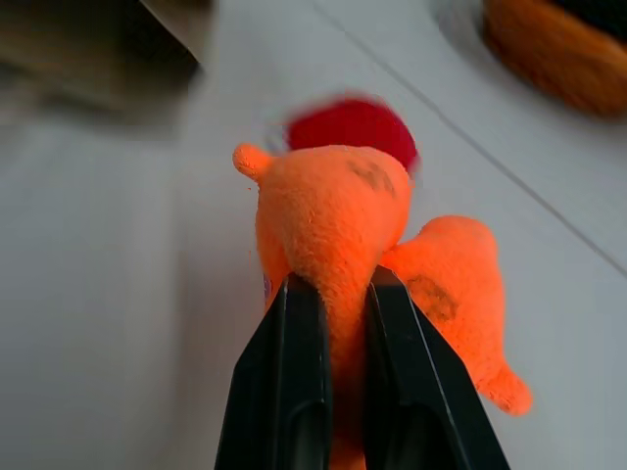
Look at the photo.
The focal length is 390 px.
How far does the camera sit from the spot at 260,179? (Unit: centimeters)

~11 cm

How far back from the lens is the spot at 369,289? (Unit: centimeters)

~8 cm

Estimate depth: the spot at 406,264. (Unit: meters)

~0.11 m

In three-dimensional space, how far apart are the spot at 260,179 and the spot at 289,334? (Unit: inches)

~2 in

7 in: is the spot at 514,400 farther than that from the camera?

Nope

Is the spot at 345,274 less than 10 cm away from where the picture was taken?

Yep

